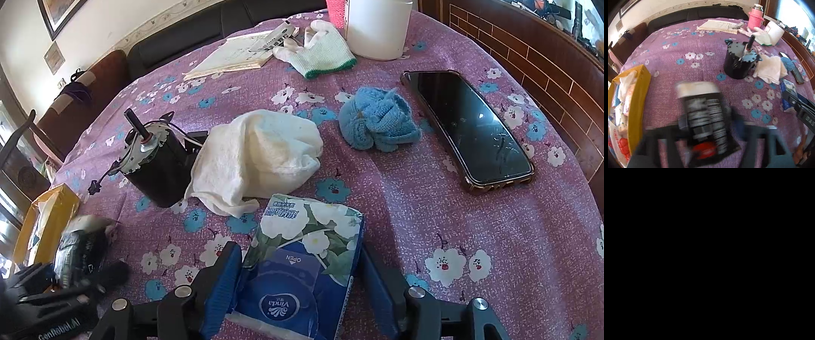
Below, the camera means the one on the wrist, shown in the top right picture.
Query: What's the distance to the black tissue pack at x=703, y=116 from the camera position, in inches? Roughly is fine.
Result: Around 3 inches.
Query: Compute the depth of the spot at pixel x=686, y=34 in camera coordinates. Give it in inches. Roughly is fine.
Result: About 11 inches from the camera.
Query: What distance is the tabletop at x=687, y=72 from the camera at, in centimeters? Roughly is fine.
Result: Approximately 16 centimeters.
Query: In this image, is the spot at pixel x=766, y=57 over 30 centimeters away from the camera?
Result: Nope.
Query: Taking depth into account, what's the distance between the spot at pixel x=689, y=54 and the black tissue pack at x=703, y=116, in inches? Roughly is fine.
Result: roughly 7 inches
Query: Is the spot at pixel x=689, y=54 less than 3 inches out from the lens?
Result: Nope.
